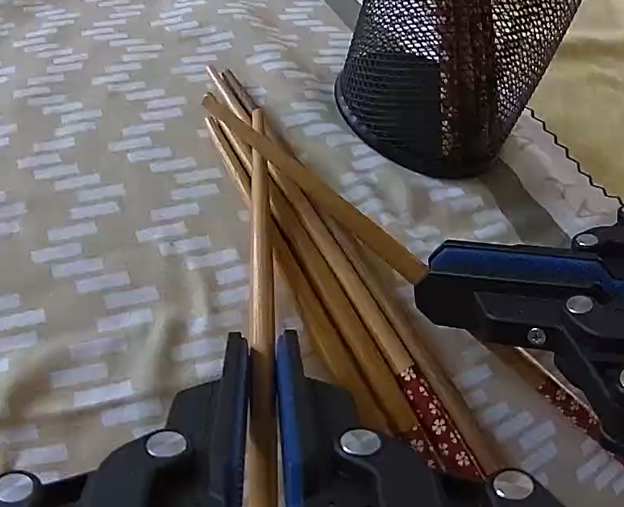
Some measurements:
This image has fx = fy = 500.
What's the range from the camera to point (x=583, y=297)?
Roughly 4.3 inches

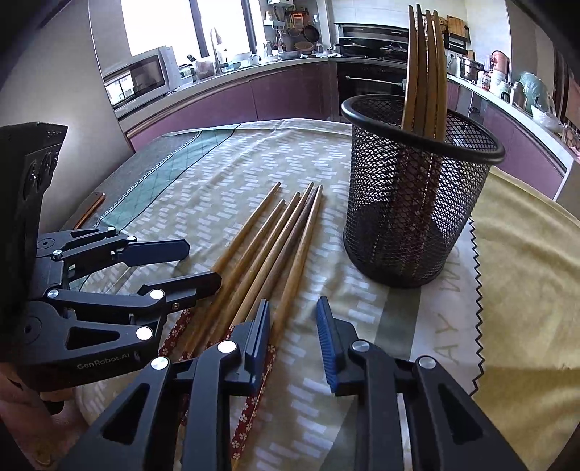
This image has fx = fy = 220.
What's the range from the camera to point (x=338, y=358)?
Roughly 2.9 inches

